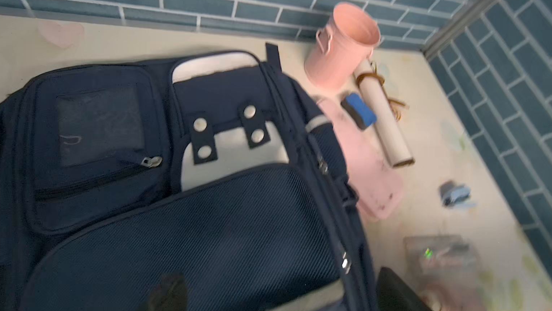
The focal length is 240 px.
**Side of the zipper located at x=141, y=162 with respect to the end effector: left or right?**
left

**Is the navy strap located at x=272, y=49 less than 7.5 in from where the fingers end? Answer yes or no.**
no

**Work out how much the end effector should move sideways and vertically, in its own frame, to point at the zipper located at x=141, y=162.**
left: 5.9 in, down: 2.2 in

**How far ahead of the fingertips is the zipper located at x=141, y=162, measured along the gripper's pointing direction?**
around 6.7 in

